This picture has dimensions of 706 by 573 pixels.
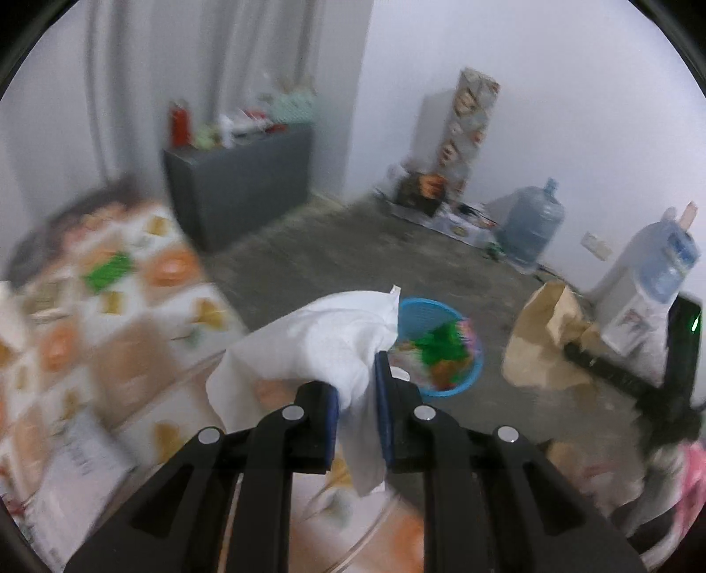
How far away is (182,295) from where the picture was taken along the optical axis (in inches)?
9.70

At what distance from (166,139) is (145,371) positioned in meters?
0.995

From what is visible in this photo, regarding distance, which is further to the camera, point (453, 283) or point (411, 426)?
point (453, 283)

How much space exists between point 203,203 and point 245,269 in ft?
0.919

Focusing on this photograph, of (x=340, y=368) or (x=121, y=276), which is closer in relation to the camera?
(x=340, y=368)

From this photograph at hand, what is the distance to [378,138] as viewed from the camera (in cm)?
116.5

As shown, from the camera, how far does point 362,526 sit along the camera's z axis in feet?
0.458

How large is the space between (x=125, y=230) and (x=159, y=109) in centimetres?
74.5

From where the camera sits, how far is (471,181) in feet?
4.173

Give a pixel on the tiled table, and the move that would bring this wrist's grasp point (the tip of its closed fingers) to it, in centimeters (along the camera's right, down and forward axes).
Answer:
(133, 335), offset (-21.9, 0.4, 7.4)

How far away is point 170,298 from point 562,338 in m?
0.401

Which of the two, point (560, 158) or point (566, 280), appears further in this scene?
point (566, 280)

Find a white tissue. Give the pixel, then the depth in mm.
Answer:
(318, 340), 111 mm

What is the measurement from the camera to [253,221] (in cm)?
101.5

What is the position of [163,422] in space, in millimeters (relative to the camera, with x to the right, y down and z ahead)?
(-152, 102, 162)

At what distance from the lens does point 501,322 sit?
931 mm

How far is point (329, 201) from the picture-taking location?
1.290 metres

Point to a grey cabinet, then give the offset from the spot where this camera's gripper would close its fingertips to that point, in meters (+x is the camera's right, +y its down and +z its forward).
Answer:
[238,190], offset (-0.405, -0.416, 0.729)

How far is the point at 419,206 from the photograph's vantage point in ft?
3.672

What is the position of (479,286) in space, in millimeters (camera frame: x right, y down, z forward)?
(528, -44, 1044)
